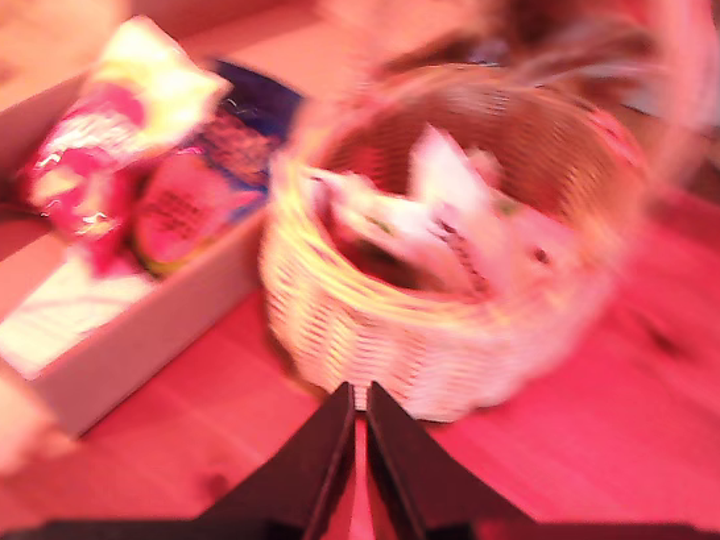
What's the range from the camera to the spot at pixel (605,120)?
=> 364 mm
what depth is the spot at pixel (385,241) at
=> 304 mm
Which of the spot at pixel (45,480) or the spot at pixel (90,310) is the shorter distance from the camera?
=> the spot at pixel (45,480)
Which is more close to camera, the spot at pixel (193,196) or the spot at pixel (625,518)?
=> the spot at pixel (625,518)
